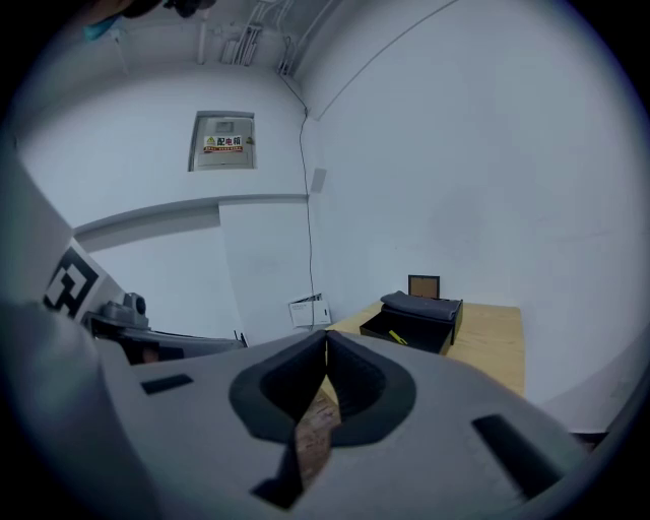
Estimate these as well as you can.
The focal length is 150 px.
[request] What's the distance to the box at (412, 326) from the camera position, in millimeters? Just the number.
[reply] 407
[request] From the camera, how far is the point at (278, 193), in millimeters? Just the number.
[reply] 1009
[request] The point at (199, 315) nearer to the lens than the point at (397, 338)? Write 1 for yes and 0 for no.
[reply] 0
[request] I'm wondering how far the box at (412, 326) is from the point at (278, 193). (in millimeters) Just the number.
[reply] 1075
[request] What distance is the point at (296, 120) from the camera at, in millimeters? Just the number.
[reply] 1076
